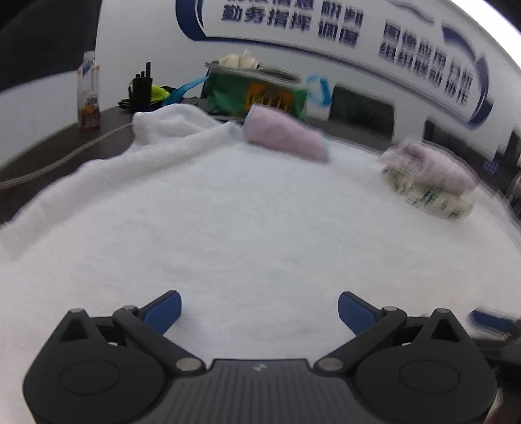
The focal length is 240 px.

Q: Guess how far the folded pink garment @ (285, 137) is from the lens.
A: 41.9 centimetres
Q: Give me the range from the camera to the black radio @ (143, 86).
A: 52.2 centimetres
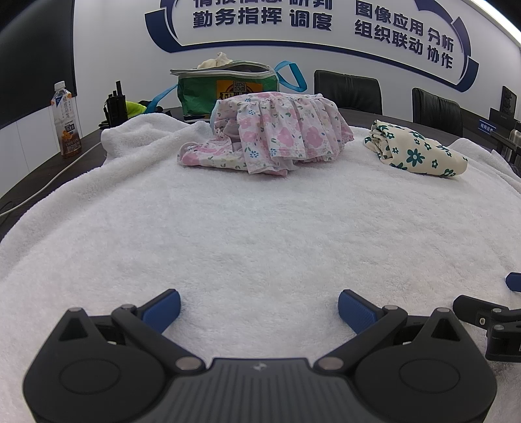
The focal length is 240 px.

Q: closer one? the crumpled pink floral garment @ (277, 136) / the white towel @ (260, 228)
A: The white towel
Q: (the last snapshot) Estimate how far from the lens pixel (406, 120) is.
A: 223.1 centimetres
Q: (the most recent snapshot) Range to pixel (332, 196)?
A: 26.2 centimetres
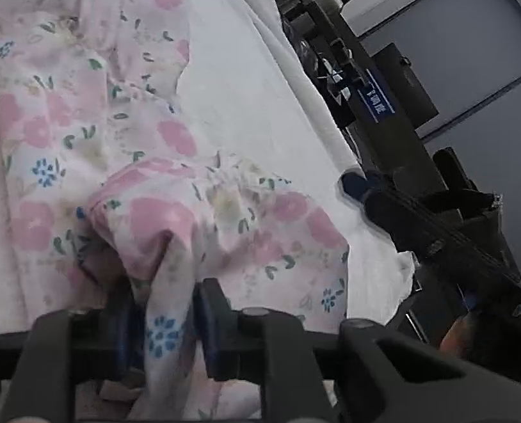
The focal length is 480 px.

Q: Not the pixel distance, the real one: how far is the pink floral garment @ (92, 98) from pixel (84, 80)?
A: 0.9 centimetres
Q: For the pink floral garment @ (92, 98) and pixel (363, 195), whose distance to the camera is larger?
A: Pixel (363, 195)
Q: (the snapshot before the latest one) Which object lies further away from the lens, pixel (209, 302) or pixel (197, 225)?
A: Pixel (197, 225)
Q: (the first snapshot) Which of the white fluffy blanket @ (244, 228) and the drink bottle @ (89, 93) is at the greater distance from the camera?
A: The drink bottle
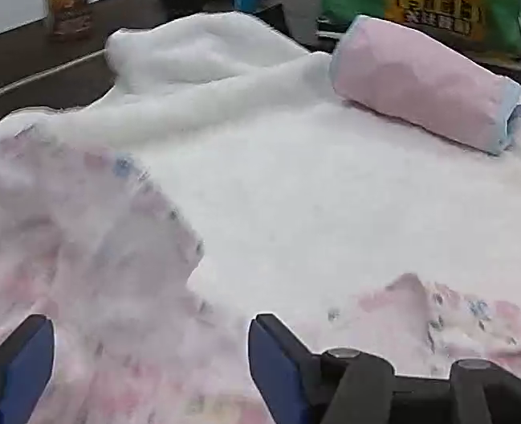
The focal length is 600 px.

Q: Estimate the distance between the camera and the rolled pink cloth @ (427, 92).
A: 46.9 centimetres
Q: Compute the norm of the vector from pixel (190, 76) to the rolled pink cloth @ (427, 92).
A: 20.3 centimetres
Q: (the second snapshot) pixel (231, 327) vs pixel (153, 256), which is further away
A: Pixel (153, 256)
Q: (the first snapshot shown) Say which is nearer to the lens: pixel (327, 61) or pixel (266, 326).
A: Pixel (266, 326)
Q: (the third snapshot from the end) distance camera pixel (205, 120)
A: 57.5 centimetres
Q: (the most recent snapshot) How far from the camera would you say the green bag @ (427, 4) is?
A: 64.5 centimetres
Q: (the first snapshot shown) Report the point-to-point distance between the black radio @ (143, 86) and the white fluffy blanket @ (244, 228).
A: 59.0 centimetres
